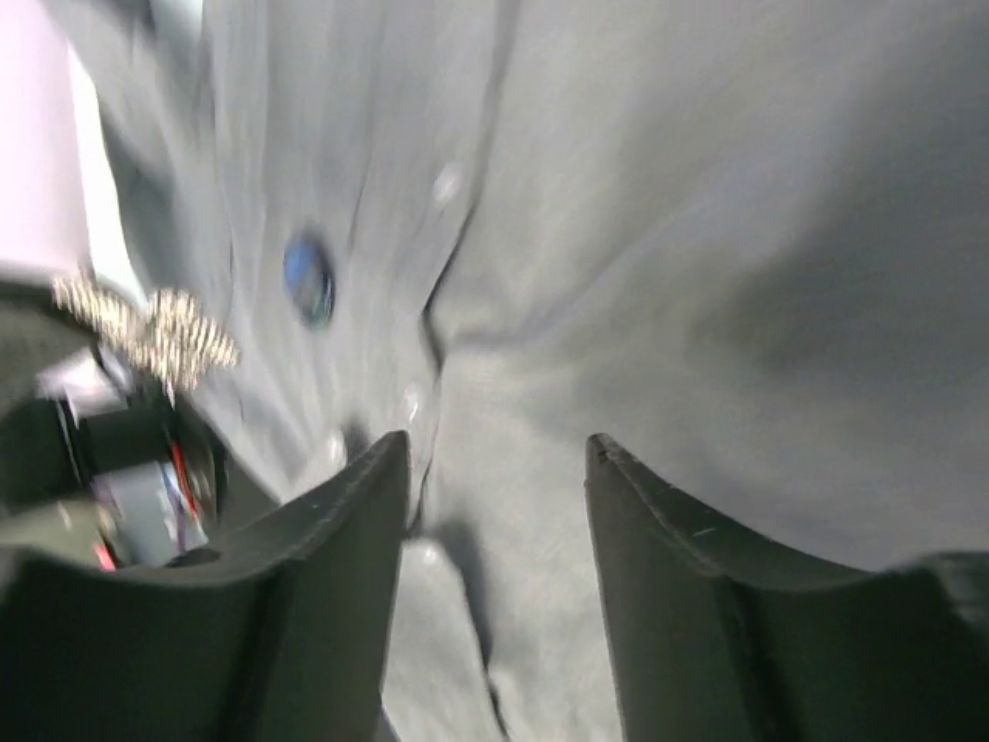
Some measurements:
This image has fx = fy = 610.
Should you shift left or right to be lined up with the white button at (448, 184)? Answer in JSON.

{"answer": "left"}

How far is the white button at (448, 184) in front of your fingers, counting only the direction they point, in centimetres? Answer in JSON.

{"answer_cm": 10.0}

